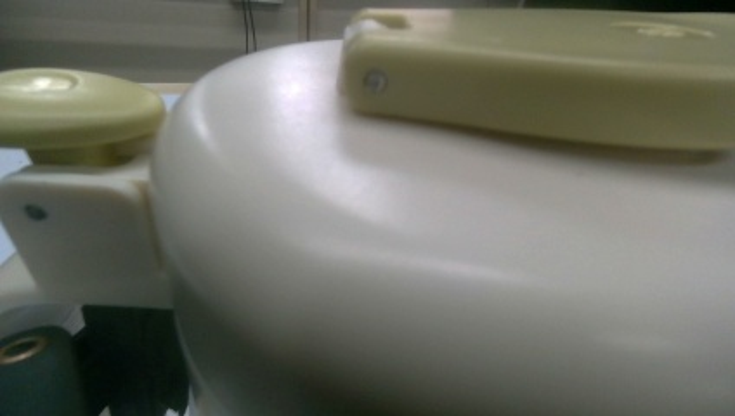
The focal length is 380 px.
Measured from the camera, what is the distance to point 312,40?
1.367 m

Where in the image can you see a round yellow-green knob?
(73, 104)

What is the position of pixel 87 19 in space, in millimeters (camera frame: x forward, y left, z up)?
(1099, 822, 553)

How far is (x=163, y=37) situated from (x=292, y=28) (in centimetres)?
41.6

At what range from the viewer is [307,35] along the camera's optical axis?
4.417 ft

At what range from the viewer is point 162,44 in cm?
119.6

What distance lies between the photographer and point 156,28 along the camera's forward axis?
1.167 m

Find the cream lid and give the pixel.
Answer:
(434, 234)

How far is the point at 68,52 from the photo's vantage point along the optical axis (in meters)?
1.129

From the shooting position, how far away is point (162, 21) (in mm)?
1162

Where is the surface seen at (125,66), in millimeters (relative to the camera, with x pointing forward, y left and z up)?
(1199, 774, 453)

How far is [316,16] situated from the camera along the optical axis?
1.325m

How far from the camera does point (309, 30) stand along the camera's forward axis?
1.341 m
